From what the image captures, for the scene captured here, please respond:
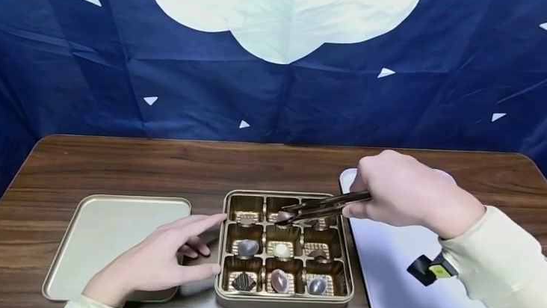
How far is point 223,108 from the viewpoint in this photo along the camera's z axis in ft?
2.121

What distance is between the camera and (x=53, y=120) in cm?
66.5

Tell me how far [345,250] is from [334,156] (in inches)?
10.53

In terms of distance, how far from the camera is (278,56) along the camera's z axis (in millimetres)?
543

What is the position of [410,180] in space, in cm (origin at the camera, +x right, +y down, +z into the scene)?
(13.6, 2.9, 35.4)

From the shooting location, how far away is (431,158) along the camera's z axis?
0.732m

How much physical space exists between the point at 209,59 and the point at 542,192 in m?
0.677

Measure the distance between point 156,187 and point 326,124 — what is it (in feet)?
1.120

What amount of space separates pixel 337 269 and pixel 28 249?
0.473 metres

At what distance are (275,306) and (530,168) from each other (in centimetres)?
60.2

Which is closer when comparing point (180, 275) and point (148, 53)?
point (180, 275)

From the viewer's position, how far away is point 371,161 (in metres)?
0.390

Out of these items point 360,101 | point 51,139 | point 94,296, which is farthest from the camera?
point 51,139

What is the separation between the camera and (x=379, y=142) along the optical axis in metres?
0.753

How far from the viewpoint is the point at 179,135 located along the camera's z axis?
705 mm

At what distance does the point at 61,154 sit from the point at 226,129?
0.320 metres

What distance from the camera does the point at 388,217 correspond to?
1.212ft

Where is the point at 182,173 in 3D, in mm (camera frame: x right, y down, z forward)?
(-172, 41, 654)

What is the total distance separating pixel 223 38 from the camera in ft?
1.710

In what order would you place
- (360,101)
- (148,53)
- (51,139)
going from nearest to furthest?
(148,53), (360,101), (51,139)

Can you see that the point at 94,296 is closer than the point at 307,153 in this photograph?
Yes

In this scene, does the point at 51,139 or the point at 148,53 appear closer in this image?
the point at 148,53

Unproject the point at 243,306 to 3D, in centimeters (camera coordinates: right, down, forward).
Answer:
(-4.2, 23.8, 49.6)
